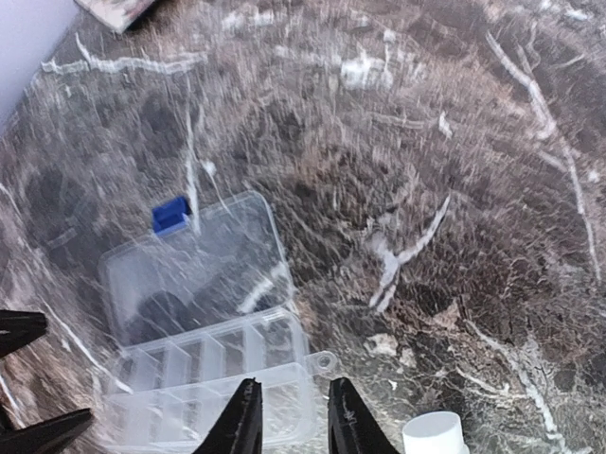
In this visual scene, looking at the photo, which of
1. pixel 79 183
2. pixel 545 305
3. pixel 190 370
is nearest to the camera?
pixel 545 305

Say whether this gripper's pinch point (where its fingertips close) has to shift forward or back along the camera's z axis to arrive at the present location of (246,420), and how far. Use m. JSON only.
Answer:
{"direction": "back", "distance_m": 0.023}

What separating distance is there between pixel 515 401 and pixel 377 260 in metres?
0.112

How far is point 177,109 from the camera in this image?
8.33 inches

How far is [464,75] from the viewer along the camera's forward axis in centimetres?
16.4

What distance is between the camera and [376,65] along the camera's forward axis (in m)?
0.179

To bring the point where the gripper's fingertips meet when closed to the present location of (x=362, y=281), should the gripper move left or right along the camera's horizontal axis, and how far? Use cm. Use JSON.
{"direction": "right", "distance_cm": 3.4}

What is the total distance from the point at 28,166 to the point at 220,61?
239 millimetres

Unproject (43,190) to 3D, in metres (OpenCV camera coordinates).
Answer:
(-0.238, -0.035, 0.244)

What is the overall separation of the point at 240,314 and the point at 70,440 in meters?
0.118

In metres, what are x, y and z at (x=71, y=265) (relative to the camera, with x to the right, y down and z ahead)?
(-0.177, 0.030, 0.216)

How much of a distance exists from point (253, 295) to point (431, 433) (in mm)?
115

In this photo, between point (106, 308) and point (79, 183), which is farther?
point (79, 183)

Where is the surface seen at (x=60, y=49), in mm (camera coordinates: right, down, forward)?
(-292, -223, 290)

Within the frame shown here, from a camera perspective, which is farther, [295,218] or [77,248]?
[77,248]

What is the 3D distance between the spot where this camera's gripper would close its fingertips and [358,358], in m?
0.071

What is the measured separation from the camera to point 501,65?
0.158 m

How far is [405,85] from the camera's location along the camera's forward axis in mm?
172

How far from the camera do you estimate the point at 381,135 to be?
17.1cm

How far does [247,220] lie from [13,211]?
0.926ft

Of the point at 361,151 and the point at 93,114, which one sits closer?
the point at 361,151

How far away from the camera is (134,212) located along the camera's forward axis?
20.6cm

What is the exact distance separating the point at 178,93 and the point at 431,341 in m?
0.229

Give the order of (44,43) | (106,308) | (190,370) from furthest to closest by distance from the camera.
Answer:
(44,43) → (106,308) → (190,370)

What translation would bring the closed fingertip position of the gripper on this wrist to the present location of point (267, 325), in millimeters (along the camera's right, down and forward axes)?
(-15, 1, 75)

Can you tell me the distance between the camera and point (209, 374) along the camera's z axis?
0.560 feet

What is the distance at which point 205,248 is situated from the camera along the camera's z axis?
0.186m
